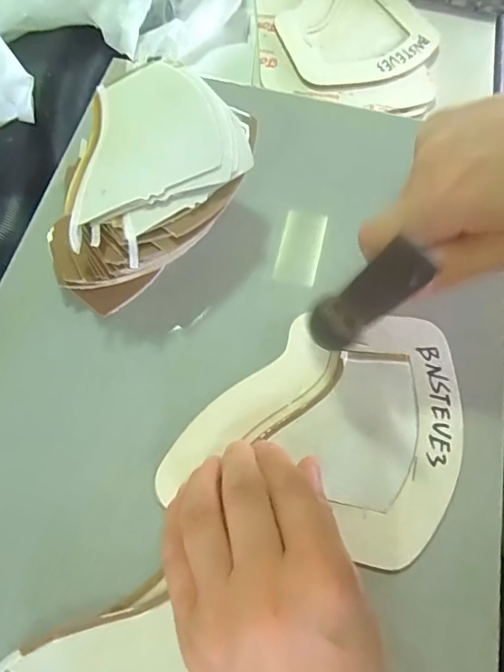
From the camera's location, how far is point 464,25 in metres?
0.42

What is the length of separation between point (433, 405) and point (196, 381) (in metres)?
0.13

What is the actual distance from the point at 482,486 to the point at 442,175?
15.2 centimetres

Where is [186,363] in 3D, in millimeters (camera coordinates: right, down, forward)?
(-36, 15, 262)

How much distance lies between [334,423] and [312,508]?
64 mm

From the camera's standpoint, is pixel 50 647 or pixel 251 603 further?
pixel 50 647

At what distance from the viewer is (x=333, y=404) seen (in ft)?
0.83

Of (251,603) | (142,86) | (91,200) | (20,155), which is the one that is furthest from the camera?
(20,155)

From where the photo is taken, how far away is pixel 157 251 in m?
0.24

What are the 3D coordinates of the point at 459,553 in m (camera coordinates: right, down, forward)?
(0.099, 0.104, 0.230)

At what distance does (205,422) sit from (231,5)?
329mm

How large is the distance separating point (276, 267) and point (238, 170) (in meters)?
0.06

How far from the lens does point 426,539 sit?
230 mm

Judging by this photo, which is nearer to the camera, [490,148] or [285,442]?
[490,148]

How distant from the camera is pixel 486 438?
0.25 meters

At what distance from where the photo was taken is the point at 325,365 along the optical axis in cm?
26.0

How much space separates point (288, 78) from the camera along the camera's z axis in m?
0.36

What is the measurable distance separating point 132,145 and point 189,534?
184 millimetres

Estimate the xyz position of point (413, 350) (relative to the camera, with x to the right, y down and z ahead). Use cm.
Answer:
(8.9, 0.8, 26.6)

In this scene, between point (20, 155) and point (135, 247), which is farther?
point (20, 155)

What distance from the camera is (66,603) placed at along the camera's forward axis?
0.21 m

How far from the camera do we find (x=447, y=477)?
0.24 meters

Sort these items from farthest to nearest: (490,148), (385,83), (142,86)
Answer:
(385,83), (142,86), (490,148)
